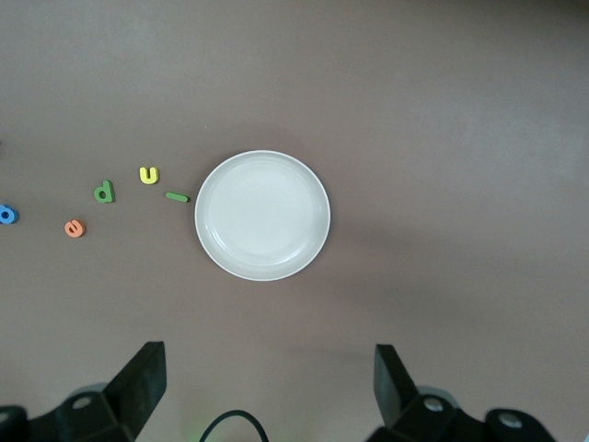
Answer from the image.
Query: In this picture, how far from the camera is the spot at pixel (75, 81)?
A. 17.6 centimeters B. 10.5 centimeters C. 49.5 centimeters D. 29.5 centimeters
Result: C
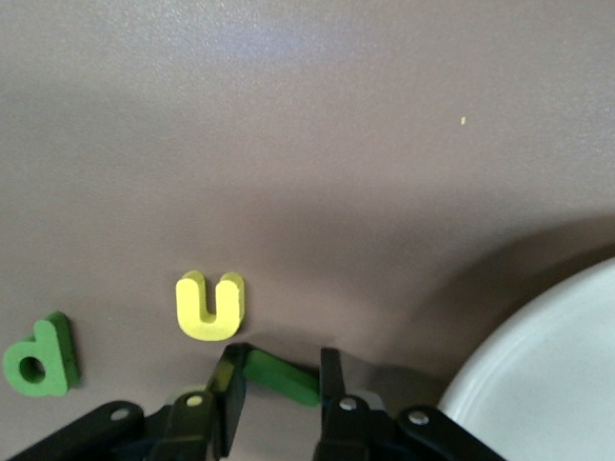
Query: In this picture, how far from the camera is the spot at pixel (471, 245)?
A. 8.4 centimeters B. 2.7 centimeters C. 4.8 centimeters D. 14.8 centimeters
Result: D
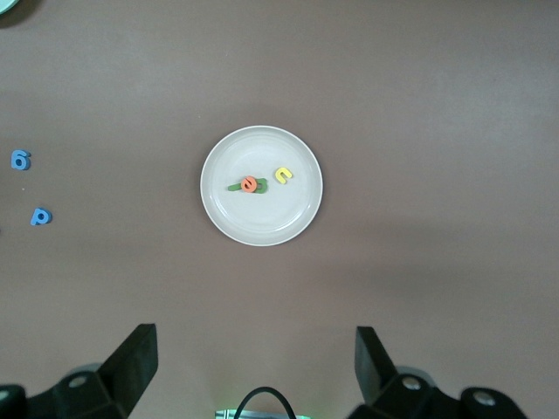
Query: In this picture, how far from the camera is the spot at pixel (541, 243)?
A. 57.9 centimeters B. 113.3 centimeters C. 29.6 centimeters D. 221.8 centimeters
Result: A
